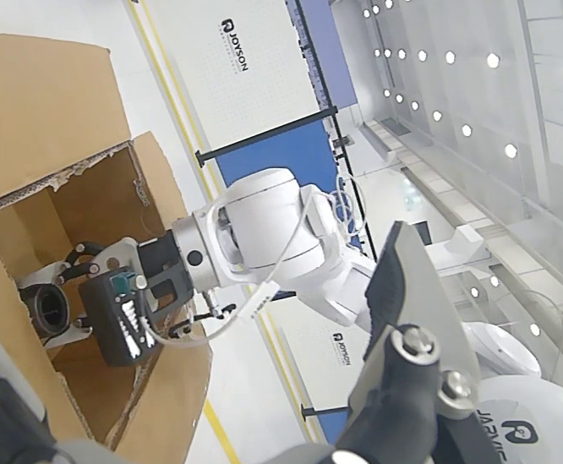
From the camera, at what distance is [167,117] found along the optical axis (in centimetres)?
279.6

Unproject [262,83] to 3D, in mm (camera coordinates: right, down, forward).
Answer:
(-127, -1054, 2858)

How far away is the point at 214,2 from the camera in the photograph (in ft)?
8.688

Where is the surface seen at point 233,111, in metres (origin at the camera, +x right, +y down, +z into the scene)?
(-0.343, -0.890, 2.948)

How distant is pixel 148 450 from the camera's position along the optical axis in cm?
37.7

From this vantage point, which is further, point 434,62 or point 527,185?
point 434,62

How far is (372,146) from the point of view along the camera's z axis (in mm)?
7995

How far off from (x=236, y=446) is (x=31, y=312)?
2.677m

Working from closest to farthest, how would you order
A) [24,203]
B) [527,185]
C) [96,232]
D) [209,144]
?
[24,203] < [96,232] < [209,144] < [527,185]

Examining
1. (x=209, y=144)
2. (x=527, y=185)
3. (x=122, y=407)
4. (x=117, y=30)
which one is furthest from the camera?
(x=527, y=185)

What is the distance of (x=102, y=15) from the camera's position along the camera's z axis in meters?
2.171

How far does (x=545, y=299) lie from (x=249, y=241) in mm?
7161

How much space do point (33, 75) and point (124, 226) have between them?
283 mm

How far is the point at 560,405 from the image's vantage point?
1.706 ft

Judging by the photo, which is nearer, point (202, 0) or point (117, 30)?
point (117, 30)

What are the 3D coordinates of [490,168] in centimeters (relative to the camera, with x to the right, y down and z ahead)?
(354.7, -109.7, 762.4)

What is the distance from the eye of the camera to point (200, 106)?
2.948 metres

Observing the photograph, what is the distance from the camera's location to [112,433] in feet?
1.118

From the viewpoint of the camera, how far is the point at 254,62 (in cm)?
280.2

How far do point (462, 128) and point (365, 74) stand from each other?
6.619 feet

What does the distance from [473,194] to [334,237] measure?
813.3 cm

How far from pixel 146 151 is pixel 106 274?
0.316 meters
